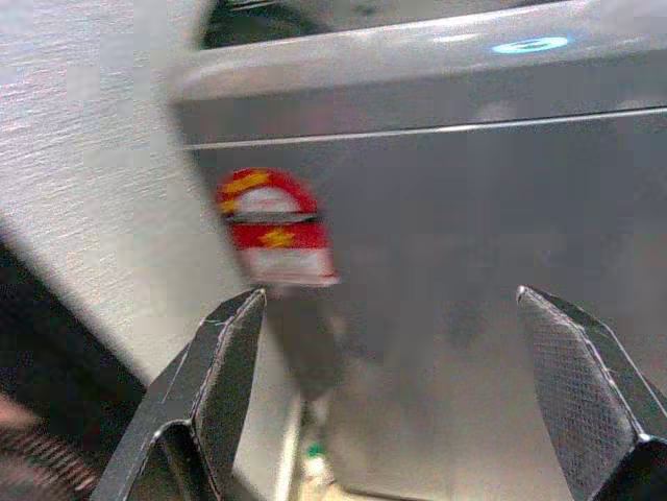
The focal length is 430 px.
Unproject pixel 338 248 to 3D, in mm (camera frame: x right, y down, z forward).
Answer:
(0, -1, 317)

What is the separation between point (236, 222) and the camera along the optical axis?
315 mm

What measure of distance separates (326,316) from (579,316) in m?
0.301

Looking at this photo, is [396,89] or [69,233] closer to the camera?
[396,89]

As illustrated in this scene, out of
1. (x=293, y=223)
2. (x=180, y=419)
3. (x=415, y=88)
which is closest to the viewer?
(x=180, y=419)

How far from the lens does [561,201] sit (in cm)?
26.6

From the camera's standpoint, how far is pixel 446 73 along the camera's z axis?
0.224 metres

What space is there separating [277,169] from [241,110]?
4.3 centimetres

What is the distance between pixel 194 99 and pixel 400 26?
12.7 centimetres

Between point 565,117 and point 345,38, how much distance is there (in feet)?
0.416

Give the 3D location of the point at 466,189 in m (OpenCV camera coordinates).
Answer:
(0.081, -0.038, 0.268)

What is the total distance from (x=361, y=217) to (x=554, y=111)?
0.131 m

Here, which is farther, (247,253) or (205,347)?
(247,253)

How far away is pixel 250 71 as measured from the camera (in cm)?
24.6

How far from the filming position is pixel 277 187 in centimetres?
28.6

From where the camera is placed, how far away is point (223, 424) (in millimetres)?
77

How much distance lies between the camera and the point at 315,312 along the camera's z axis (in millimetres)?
378

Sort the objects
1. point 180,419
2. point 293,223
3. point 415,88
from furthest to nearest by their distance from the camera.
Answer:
1. point 293,223
2. point 415,88
3. point 180,419

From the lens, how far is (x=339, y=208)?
29.0 centimetres

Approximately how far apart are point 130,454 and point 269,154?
226mm

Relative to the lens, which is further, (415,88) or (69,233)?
(69,233)

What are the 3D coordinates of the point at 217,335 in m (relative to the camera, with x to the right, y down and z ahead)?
(-0.024, 0.017, 0.085)

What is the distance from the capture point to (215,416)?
74 mm
